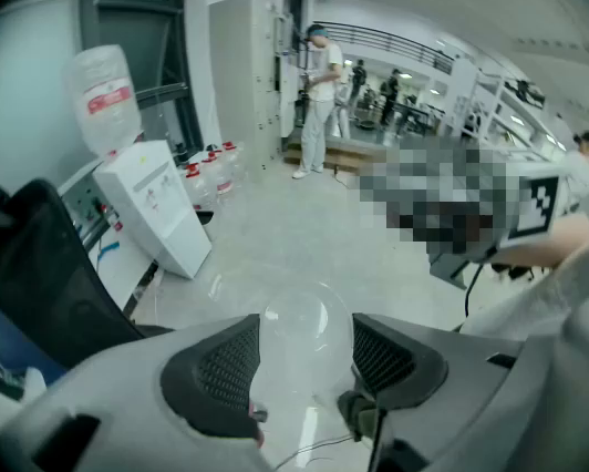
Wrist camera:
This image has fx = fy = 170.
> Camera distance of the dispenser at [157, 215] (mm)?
Approx. 723 mm
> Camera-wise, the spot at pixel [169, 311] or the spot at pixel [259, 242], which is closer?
The spot at pixel [169, 311]
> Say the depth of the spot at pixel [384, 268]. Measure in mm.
Approx. 1140 mm
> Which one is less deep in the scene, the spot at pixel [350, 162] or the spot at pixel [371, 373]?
The spot at pixel [371, 373]
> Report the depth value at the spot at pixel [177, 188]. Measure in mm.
Approx. 812 mm
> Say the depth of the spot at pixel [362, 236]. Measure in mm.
Approx. 1358 mm
